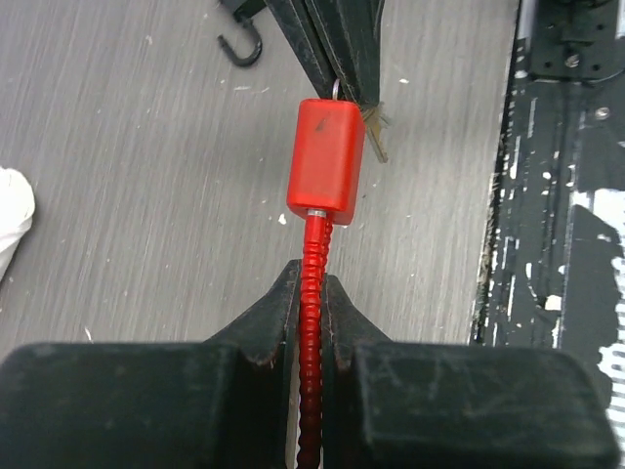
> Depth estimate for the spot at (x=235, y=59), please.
415 mm
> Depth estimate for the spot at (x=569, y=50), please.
354 mm
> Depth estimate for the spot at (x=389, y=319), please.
354 mm
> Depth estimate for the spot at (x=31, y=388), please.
33 mm
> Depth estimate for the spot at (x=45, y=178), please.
442 mm
